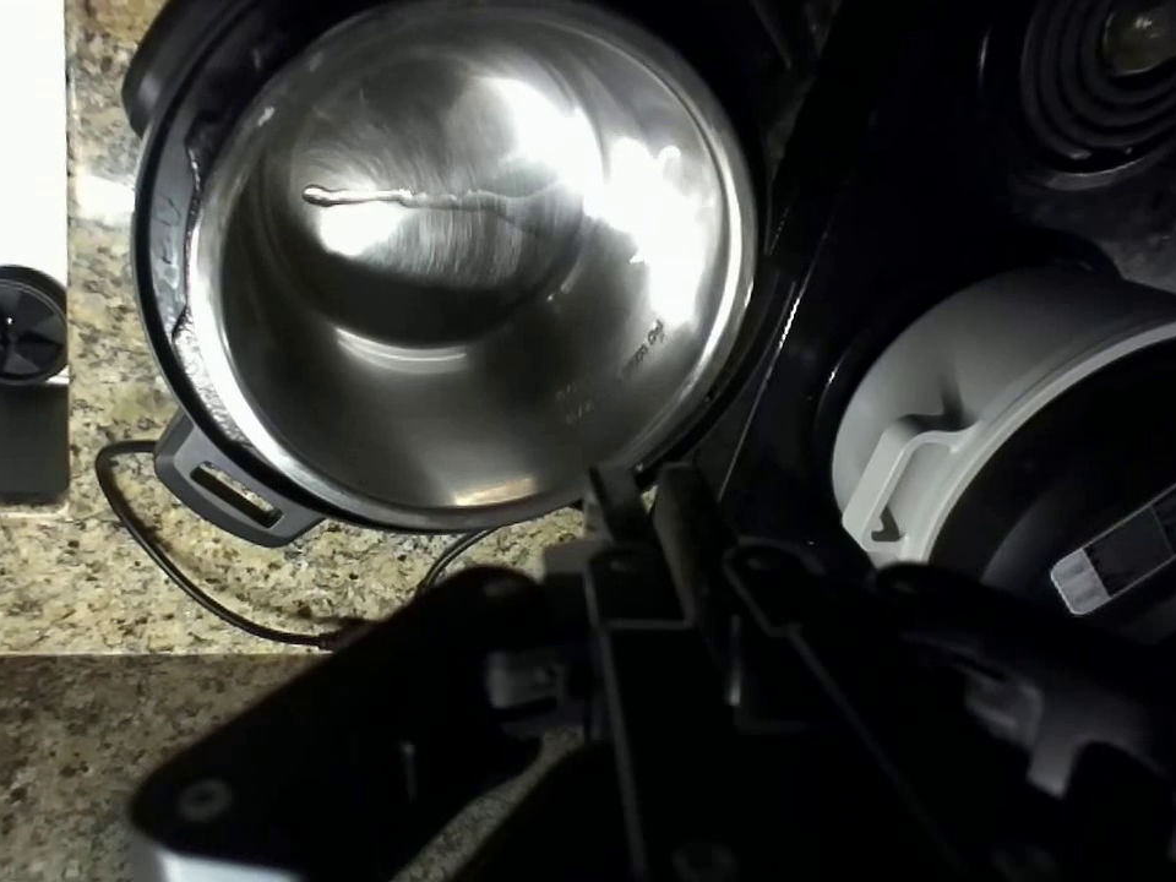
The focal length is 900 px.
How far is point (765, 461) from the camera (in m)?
0.601
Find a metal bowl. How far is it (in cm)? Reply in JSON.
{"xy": [478, 228], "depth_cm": 42.2}
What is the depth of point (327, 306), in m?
0.406
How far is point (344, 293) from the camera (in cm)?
41.2
